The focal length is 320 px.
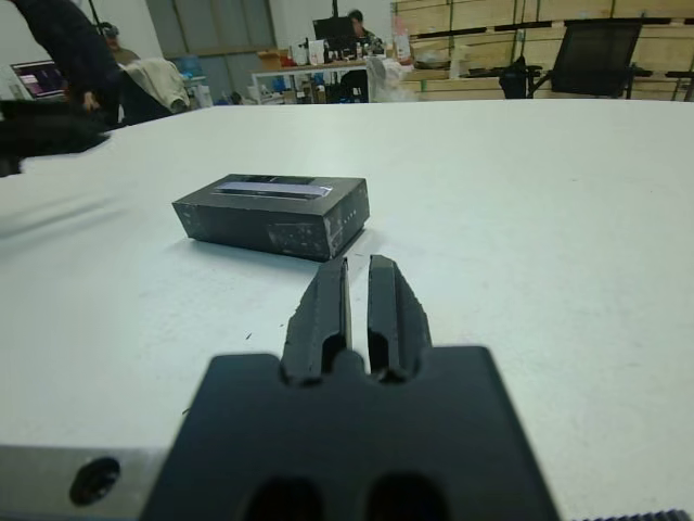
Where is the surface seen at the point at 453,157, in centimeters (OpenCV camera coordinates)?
(9.3, -11.7, 31.2)

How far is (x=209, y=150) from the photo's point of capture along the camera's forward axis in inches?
17.18

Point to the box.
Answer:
(272, 217)

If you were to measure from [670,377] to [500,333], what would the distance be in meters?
0.053

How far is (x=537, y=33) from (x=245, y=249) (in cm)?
323.9

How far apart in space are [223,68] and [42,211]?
16.415 ft

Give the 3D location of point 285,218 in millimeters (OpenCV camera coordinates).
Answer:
(-40, -32, 175)

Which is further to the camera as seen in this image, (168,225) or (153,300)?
(168,225)

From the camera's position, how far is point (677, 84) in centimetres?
207.4

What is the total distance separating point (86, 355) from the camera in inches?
5.28

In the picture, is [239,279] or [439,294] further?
[239,279]

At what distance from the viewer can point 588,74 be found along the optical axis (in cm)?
198.0

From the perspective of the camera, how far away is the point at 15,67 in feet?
6.443

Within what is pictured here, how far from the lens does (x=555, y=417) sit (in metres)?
0.097

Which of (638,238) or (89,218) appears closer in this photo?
(638,238)

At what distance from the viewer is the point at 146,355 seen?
0.131 meters

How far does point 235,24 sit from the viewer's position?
4153 millimetres

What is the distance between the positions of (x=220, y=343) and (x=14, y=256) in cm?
20.9
